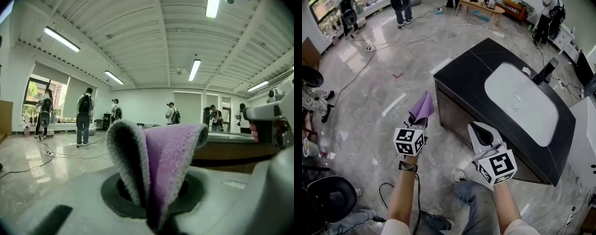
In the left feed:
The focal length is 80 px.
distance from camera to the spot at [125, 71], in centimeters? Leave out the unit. 317.4
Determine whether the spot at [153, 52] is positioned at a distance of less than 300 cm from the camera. yes
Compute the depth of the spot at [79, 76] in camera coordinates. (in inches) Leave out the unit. 111.9
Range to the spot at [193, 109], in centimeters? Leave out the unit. 381.6
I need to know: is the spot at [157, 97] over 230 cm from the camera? yes
